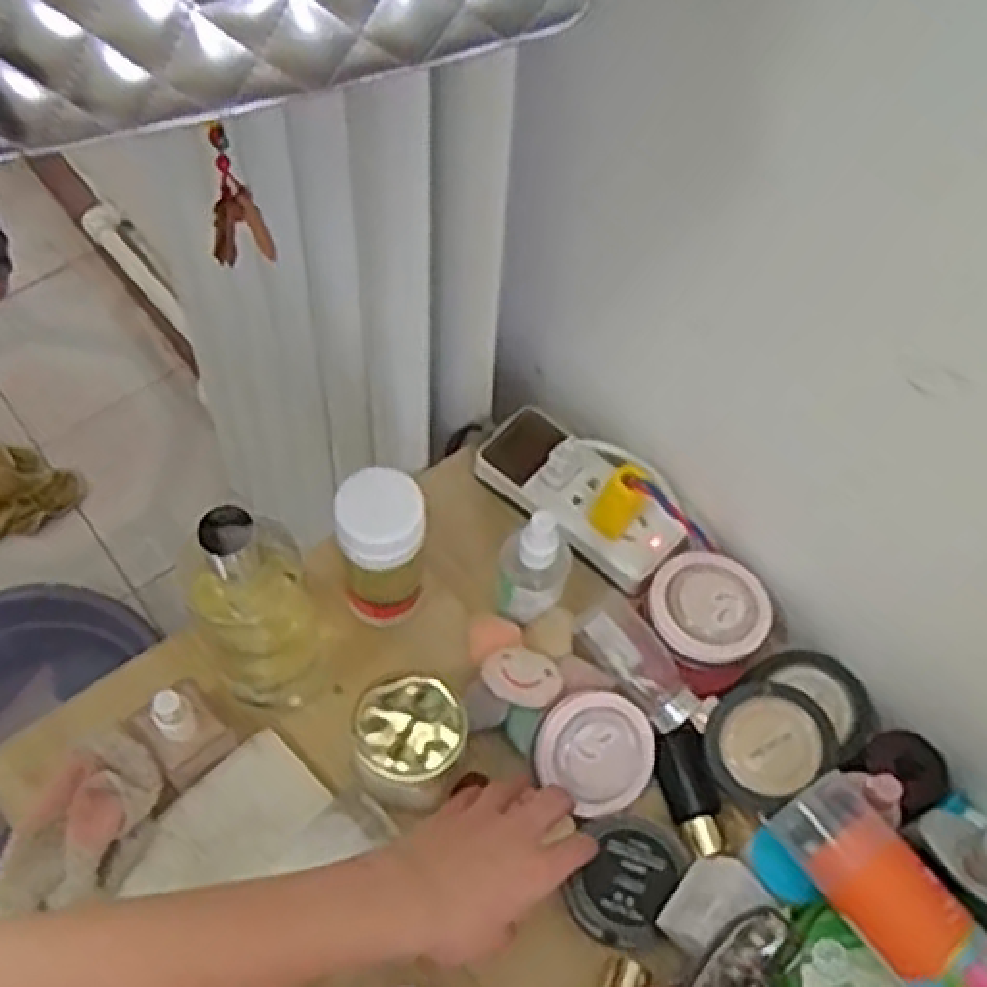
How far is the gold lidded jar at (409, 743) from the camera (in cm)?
65.0
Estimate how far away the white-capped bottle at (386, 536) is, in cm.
67.2
